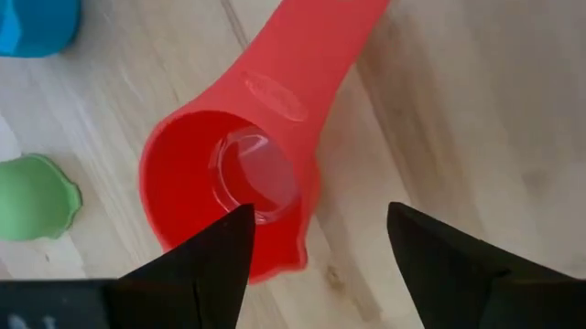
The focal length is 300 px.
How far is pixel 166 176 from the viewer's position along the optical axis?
0.453 feet

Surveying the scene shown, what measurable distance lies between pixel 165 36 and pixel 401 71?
0.408 feet

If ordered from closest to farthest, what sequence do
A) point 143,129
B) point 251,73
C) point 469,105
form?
1. point 251,73
2. point 469,105
3. point 143,129

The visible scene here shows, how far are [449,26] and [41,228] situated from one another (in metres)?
0.272

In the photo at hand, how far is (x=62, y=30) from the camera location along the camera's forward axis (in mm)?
163

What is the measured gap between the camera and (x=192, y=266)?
6.1 cm

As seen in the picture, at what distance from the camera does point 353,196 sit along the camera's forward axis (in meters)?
0.151

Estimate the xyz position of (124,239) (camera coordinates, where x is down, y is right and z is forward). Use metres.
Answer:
(0.050, -0.119, 0.204)

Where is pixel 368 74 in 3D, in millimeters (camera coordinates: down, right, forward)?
(-43, 33, 136)

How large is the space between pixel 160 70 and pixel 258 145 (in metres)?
0.072

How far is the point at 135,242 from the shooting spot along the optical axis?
7.95 inches

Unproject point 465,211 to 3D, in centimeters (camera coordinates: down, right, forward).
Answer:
(2.1, 7.9, 13.8)

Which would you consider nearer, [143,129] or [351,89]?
[351,89]

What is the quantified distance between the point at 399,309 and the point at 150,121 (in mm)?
177

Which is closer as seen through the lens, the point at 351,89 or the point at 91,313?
the point at 91,313

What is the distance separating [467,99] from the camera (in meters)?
0.127

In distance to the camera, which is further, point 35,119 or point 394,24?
point 35,119

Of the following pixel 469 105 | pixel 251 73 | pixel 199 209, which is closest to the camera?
pixel 251 73

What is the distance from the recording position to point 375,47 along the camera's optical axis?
0.132 m

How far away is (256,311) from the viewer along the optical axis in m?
0.186

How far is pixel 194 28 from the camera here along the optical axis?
0.154 m

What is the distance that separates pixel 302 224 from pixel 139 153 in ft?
0.396

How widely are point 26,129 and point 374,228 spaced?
243 millimetres
